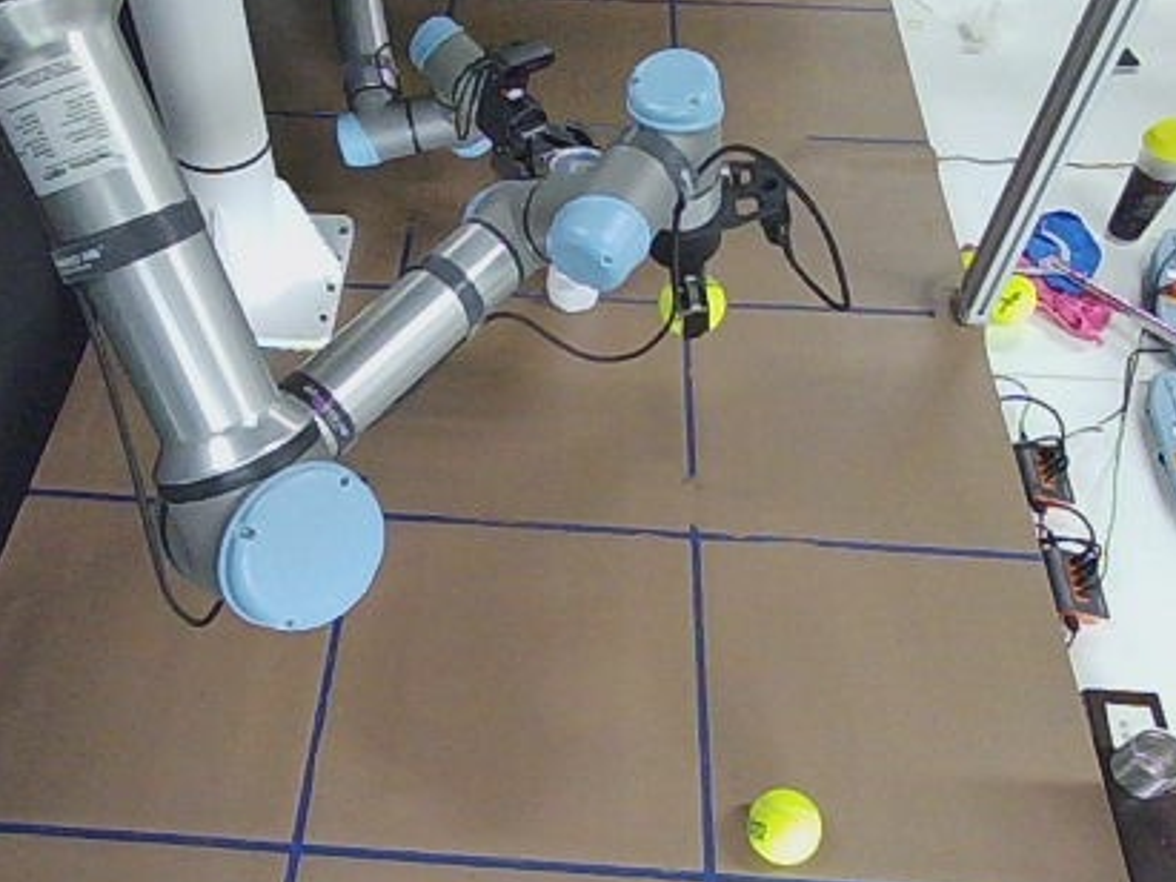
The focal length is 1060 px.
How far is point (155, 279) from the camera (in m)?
0.64
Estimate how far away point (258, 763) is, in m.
1.07
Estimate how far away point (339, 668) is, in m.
1.14
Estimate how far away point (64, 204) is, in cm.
61.7
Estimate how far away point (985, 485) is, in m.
1.28
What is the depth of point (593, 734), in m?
1.09
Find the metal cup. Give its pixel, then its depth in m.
(1143, 766), 1.080 m
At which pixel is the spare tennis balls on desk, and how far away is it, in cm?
(1020, 299), 154.7 cm
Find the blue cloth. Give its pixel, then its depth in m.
(1062, 247), 1.679 m
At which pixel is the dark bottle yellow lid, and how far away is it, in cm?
(1171, 144), 156.2 cm
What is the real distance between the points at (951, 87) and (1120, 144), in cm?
30.8
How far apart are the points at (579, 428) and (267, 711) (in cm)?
52.4
